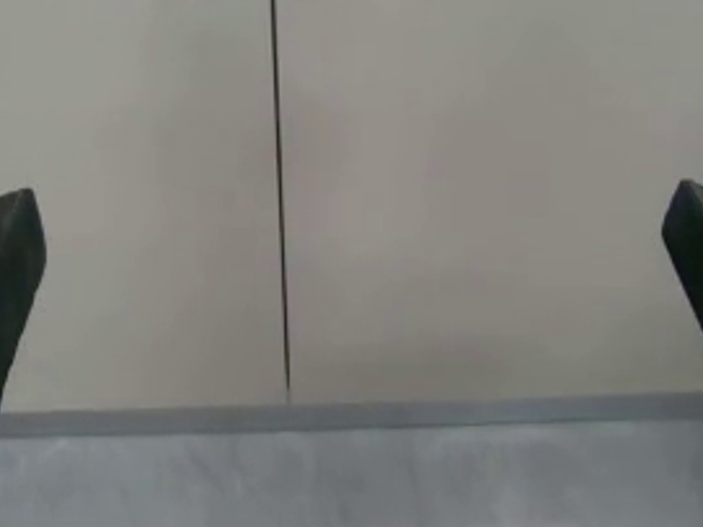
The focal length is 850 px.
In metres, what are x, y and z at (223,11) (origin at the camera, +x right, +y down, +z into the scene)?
(-0.080, -0.156, 0.514)

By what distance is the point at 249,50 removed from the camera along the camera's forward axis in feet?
1.750

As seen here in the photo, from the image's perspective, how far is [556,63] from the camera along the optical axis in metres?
0.556

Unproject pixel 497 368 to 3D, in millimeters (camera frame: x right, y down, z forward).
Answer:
(129, 93, 771)

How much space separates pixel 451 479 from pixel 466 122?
0.417m

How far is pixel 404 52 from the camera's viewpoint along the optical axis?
543 millimetres

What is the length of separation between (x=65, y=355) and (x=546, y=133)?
0.437 metres

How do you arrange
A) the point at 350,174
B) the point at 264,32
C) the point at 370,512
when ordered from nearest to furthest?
the point at 264,32 → the point at 350,174 → the point at 370,512

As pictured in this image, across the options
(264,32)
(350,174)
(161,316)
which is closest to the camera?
(264,32)

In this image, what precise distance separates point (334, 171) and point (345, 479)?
0.376m

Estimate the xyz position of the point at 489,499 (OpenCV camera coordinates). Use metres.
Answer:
(0.133, 0.232, 0.845)

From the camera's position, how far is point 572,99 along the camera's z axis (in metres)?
0.576

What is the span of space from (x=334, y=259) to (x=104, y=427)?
1.205 ft

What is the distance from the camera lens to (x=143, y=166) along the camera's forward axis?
590 mm

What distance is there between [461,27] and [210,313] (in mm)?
312

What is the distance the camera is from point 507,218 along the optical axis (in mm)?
646

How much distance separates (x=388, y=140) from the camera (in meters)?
0.589

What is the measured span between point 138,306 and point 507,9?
1.212 feet

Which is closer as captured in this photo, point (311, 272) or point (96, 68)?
point (96, 68)

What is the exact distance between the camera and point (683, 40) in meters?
0.551

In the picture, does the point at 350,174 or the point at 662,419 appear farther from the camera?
the point at 662,419

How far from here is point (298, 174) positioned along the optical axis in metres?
0.605

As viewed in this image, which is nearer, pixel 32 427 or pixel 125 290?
pixel 125 290
